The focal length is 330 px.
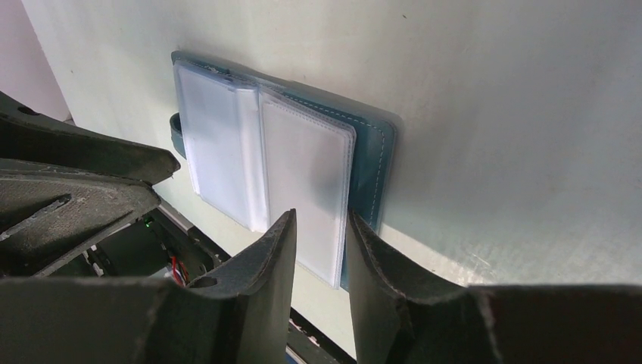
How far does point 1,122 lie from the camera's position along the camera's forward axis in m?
0.163

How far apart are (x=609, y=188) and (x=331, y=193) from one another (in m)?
0.099

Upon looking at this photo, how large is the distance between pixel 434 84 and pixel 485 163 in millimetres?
31

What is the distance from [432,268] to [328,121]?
78mm

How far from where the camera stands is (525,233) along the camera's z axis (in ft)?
0.358

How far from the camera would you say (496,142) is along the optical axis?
10.3cm

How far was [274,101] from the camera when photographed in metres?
0.157

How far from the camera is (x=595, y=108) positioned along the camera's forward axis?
3.29 inches

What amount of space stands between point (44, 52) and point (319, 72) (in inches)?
19.16

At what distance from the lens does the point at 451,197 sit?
122 millimetres

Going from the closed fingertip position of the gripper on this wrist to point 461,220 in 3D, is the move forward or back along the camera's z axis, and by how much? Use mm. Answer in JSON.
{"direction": "back", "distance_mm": 26}

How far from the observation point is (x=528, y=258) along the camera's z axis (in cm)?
11.2

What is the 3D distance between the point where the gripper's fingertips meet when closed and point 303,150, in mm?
33

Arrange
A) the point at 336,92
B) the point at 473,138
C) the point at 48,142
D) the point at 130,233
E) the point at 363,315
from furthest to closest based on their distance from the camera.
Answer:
1. the point at 130,233
2. the point at 48,142
3. the point at 336,92
4. the point at 473,138
5. the point at 363,315

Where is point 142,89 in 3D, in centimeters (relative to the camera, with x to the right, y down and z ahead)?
(-15.0, -7.7, 26.9)

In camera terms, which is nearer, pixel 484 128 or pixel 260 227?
pixel 484 128

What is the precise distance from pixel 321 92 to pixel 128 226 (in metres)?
0.319

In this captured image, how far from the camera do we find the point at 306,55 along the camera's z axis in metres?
0.140

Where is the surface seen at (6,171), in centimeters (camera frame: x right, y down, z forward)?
(-13.0, -0.5, 13.2)

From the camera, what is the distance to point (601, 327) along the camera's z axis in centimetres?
3.1

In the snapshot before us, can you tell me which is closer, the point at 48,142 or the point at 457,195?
the point at 457,195

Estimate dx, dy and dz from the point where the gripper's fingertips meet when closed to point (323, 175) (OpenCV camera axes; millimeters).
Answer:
(1, -20, 3)

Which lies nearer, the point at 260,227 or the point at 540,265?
the point at 540,265

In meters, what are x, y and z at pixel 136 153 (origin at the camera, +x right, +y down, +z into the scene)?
(-0.105, -0.016, 0.181)

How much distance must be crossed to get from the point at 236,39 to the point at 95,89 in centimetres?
27.8

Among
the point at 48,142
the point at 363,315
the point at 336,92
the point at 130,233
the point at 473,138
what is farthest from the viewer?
the point at 130,233

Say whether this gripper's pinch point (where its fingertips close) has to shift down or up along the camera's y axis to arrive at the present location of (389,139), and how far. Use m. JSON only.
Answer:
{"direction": "up", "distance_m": 0.033}
